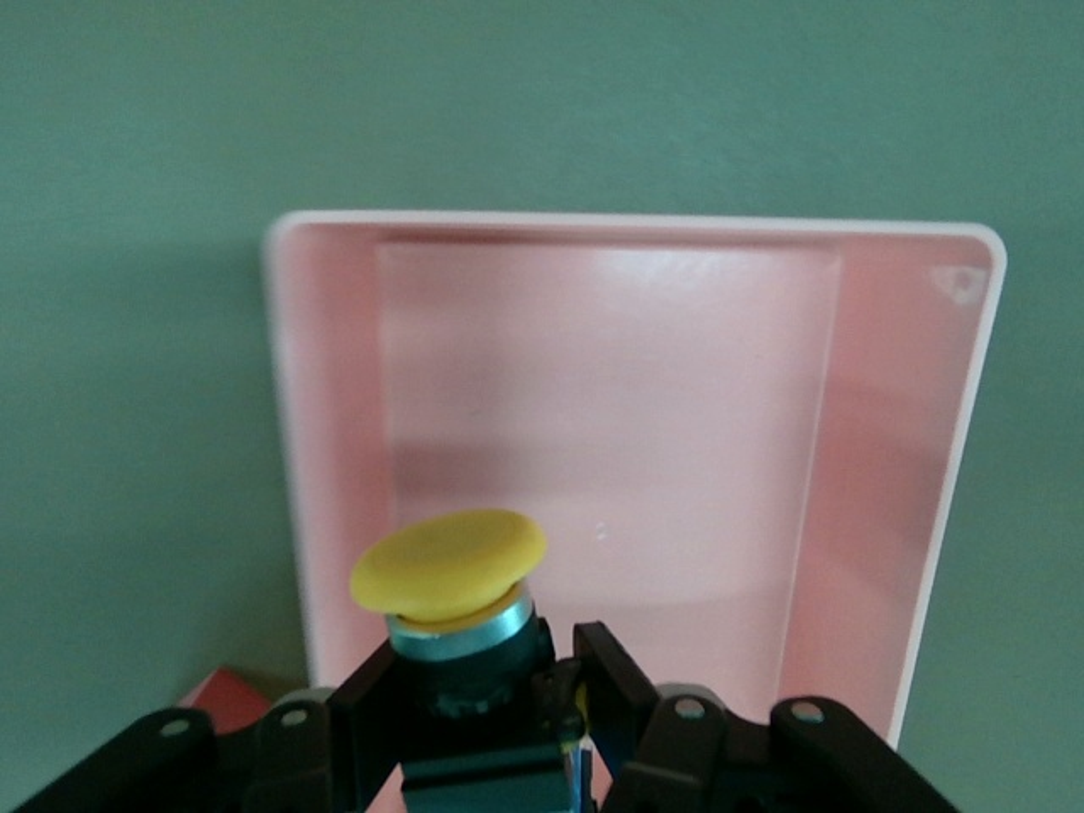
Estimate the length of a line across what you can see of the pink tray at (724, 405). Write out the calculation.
Actual span ≈ 23.9 cm
Edges: (291, 465), (953, 483)
Span in the image = √((953 − 291)² + (483 − 465)²) = 662 px
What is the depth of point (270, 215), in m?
0.30
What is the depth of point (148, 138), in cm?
29.3
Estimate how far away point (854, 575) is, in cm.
29.7
